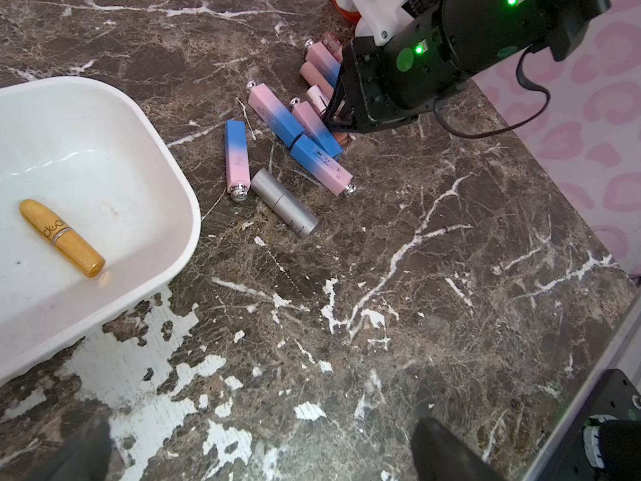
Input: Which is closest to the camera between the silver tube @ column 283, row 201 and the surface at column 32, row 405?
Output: the surface at column 32, row 405
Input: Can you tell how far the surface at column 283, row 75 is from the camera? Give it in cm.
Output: 39.8 cm
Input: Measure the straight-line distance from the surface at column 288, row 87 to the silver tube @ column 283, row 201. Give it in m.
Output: 0.166 m
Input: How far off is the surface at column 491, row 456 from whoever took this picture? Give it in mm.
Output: 322 mm
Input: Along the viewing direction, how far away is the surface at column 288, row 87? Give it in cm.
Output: 39.4 cm
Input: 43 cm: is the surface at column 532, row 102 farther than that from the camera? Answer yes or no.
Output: yes
